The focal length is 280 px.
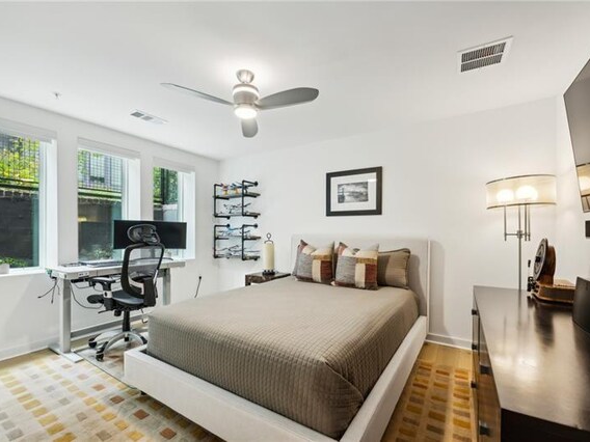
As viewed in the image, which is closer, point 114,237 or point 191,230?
point 114,237

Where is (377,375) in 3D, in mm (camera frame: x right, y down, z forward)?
(465, 871, 1594)

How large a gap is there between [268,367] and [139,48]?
217 centimetres

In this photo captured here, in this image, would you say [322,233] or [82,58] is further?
[322,233]

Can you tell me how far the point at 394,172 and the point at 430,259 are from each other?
108cm

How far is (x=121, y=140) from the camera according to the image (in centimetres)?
361

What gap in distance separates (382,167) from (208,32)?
2.37 meters

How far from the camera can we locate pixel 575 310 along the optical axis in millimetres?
1399

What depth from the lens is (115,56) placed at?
2.01m

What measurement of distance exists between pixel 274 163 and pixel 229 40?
2.50 metres

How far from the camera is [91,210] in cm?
344

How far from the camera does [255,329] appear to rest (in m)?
1.59

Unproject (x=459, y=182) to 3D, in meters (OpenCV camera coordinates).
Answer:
(1.73, -0.41, 2.97)

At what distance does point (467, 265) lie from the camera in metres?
2.90

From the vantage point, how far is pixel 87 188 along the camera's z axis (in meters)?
3.40

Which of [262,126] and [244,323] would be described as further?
[262,126]

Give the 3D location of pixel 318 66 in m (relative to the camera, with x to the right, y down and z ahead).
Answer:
(0.17, -1.15, 2.10)

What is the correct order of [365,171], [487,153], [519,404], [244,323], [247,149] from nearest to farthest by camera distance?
[519,404]
[244,323]
[487,153]
[365,171]
[247,149]

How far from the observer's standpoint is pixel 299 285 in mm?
2937

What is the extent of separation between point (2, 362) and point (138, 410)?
178cm

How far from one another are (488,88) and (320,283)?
93.1 inches

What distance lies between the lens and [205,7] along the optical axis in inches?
61.8

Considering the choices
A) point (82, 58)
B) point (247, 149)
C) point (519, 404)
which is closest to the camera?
point (519, 404)
